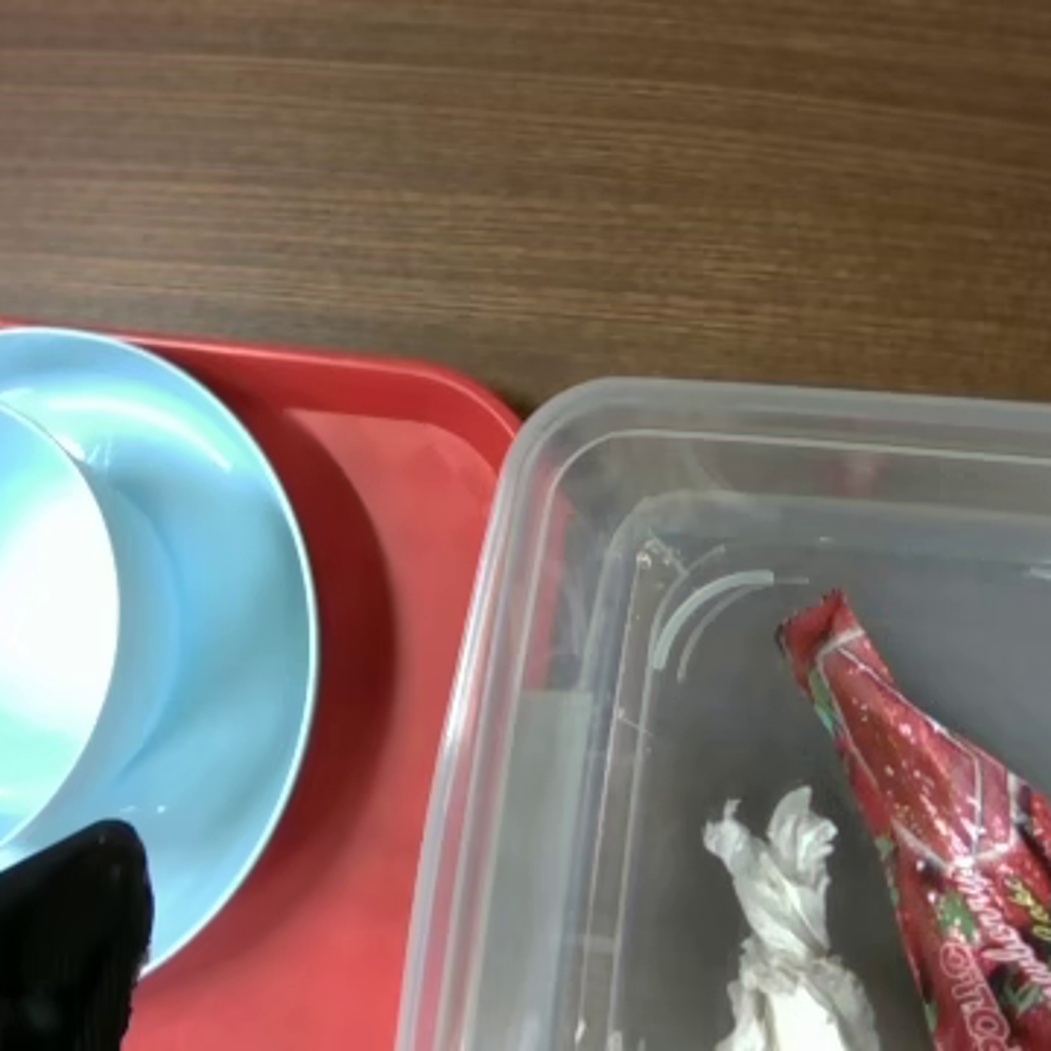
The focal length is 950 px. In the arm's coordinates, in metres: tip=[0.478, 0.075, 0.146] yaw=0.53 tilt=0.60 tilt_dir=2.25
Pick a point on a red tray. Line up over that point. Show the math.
Red tray: at (386, 436)
Spot straight below the gripper: (663, 756)
Error right in the image: about -0.077 m
Error up in the image: about 0.086 m
Image right, in the arm's axes = (cos(yaw), sin(yaw)) = (cos(0.53), sin(0.53)) = (0.863, 0.506)
Image up, in the arm's axes = (-sin(yaw), cos(yaw)) = (-0.506, 0.863)
Move = error right * image right + error up * image up = -0.077 * (0.863, 0.506) + 0.086 * (-0.506, 0.863) = (-0.110, 0.035) m
Target = tip + move = (0.478, 0.075) + (-0.110, 0.035) = (0.368, 0.110) m
Distance to move = sqrt((-0.110)^2 + 0.035^2) = 0.115 m
Already lined up (within 0.02 m)? 0.115 >= 0.02, so no
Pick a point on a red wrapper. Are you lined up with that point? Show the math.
Red wrapper: at (970, 833)
Spot straight below the gripper: (663, 756)
Error right in the image: about 0.070 m
Error up in the image: about -0.015 m
Image right, in the arm's axes = (cos(yaw), sin(yaw)) = (cos(0.53), sin(0.53)) = (0.863, 0.506)
Image up, in the arm's axes = (-sin(yaw), cos(yaw)) = (-0.506, 0.863)
Move = error right * image right + error up * image up = 0.070 * (0.863, 0.506) + (-0.015) * (-0.506, 0.863) = (0.068, 0.022) m
Target = tip + move = (0.478, 0.075) + (0.068, 0.022) = (0.546, 0.097) m
Distance to move = sqrt(0.068^2 + 0.022^2) = 0.071 m
Lined up (within 0.02 m)? 0.071 >= 0.02, so no
